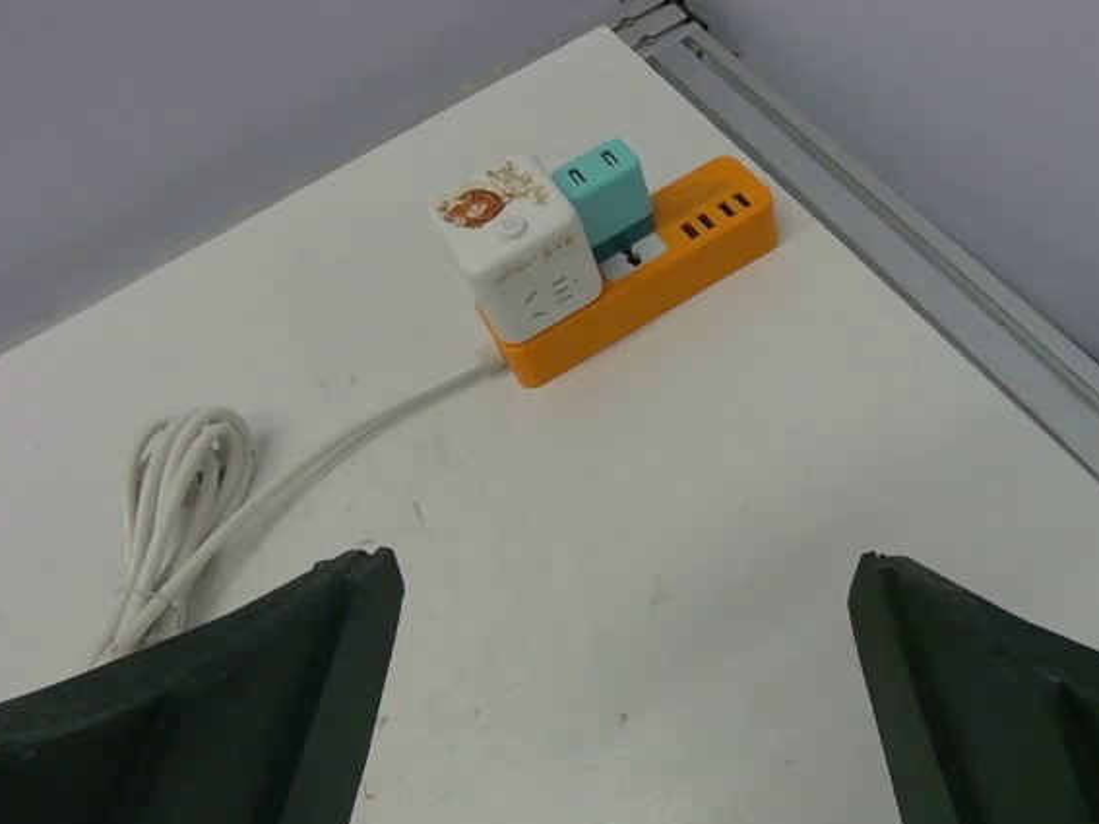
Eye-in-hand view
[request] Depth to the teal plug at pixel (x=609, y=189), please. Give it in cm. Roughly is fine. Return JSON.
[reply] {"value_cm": 40}
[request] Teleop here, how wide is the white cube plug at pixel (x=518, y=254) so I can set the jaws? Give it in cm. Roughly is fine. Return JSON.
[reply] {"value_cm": 6}
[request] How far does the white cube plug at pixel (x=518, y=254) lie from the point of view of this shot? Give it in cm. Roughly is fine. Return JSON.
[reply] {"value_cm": 37}
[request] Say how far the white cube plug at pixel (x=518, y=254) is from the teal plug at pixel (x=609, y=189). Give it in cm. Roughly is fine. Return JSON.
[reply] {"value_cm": 6}
